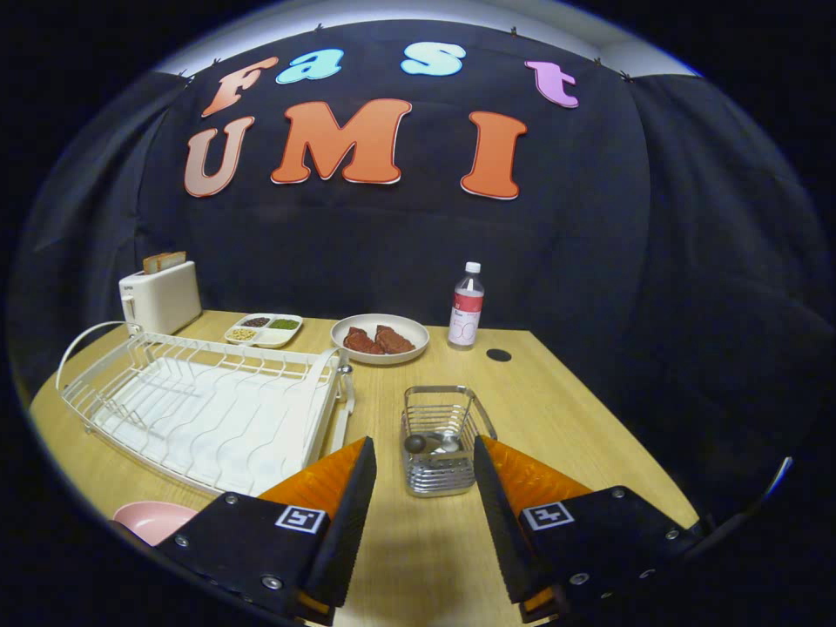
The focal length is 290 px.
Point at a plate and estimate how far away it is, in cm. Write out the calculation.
Pixel: (410, 329)
Edge pixels: (332, 339), (428, 339)
Apparent size = 428 - 332 = 96 px
Real size ≈ 19.6 cm
Depth = focal length × real size / apparent size = 290 × 19.6 / 96 = 59.2 cm
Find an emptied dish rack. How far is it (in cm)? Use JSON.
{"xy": [217, 407], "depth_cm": 28.6}
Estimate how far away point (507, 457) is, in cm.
11.1
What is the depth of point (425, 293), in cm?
71.2
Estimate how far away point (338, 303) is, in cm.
71.2
